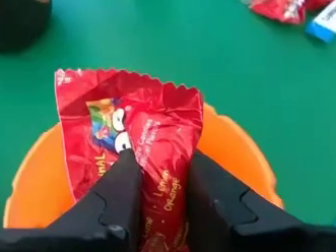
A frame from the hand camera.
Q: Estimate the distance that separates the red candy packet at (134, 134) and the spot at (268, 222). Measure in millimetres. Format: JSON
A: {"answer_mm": 48}
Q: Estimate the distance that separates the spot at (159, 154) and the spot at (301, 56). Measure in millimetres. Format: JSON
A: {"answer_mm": 362}
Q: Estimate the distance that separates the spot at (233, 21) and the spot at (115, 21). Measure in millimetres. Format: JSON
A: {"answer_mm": 167}
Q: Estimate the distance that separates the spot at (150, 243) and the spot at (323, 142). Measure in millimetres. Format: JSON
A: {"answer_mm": 307}
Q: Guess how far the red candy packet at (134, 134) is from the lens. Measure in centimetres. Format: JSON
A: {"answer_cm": 10.1}
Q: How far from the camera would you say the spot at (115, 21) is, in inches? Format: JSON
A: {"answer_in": 18.8}
